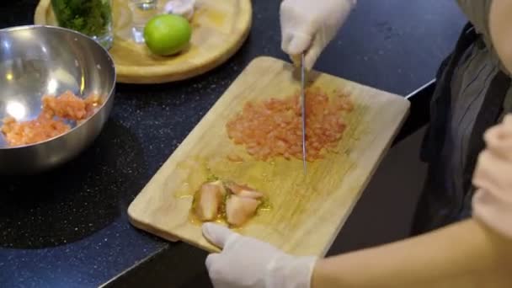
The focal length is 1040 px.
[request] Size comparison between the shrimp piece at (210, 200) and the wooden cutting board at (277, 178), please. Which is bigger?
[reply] the wooden cutting board
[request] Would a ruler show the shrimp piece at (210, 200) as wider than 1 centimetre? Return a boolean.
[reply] true
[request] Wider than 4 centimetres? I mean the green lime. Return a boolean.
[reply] true
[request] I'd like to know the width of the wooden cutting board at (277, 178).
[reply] 26 centimetres
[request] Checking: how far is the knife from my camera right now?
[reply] 143 centimetres
